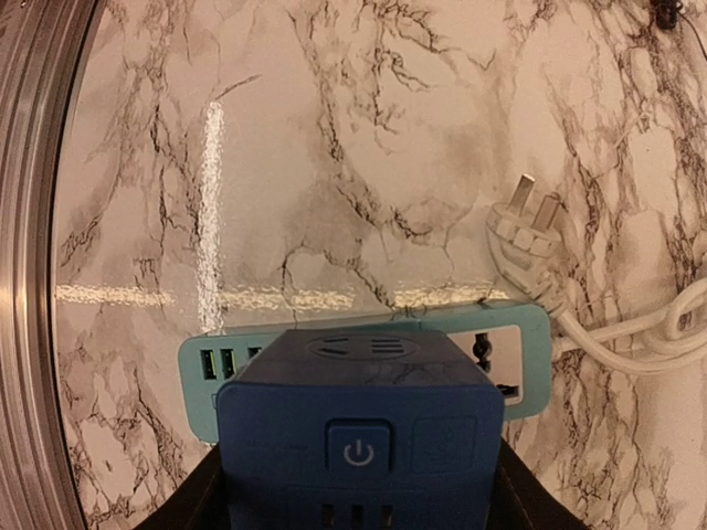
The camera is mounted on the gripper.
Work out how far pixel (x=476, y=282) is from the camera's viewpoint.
17.3 centimetres
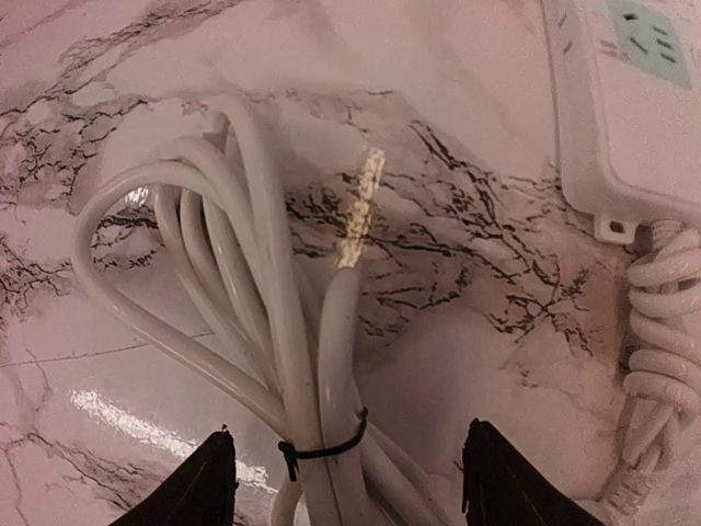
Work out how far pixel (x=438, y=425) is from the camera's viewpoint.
10.9 centimetres
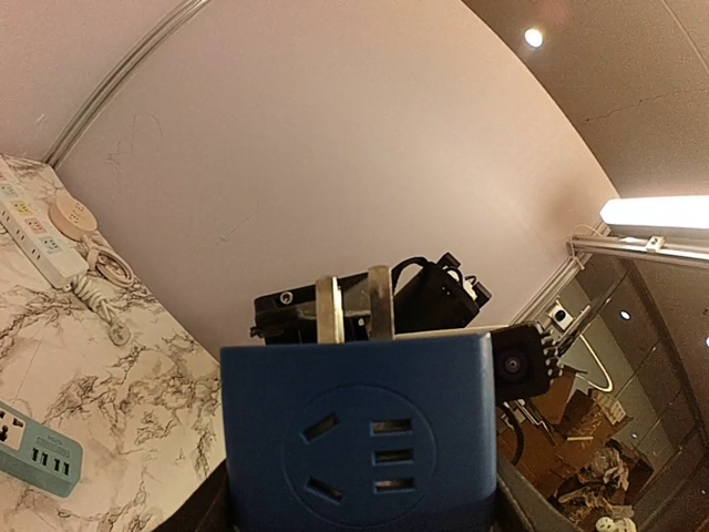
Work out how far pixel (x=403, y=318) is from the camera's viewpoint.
26.3 centimetres
